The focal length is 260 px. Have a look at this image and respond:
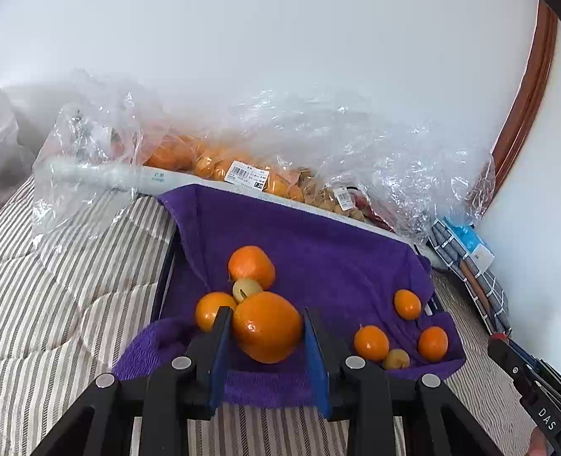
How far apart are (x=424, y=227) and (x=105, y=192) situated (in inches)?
18.45

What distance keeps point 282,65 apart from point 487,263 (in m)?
0.56

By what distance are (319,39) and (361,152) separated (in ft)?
0.69

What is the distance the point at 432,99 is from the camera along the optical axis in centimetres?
42.0

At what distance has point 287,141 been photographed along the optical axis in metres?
0.40

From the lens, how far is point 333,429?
6.05 inches

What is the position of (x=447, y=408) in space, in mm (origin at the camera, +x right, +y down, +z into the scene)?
(50, 51, 49)

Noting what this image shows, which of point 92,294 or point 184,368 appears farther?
point 92,294

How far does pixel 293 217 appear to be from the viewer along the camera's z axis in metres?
0.31

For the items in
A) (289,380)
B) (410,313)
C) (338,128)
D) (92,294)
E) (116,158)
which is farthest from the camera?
(338,128)

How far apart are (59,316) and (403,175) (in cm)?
49.2

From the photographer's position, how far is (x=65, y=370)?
110mm

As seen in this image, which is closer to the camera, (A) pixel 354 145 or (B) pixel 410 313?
(B) pixel 410 313

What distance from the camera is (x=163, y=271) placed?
17.6cm

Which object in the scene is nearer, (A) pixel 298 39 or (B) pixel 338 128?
(A) pixel 298 39

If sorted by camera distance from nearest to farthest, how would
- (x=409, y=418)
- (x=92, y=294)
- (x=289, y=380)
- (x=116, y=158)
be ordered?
(x=409, y=418) < (x=289, y=380) < (x=92, y=294) < (x=116, y=158)

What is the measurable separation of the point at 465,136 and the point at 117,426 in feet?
2.13

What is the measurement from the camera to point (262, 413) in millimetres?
150

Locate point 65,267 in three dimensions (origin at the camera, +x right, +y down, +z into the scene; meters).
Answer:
(-0.195, 0.032, 0.171)

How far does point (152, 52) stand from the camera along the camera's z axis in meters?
0.30

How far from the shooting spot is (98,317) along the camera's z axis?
0.15m

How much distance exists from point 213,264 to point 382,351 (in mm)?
179

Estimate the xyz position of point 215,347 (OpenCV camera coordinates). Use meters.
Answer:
(-0.022, 0.041, 0.080)
